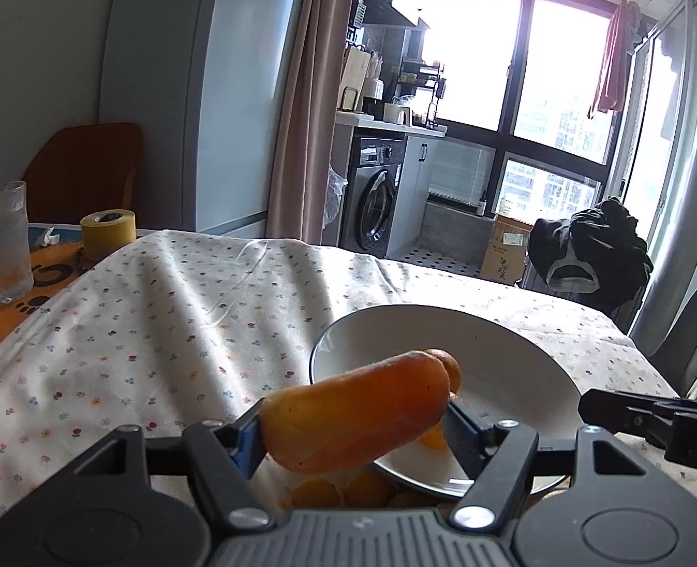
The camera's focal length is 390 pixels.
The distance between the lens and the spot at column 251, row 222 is 1182mm.
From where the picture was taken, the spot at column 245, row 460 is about 100mm away.
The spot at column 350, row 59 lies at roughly 1483mm from the camera.
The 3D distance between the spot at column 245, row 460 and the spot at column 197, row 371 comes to 176mm.
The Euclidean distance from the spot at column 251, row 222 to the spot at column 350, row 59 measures 899mm.
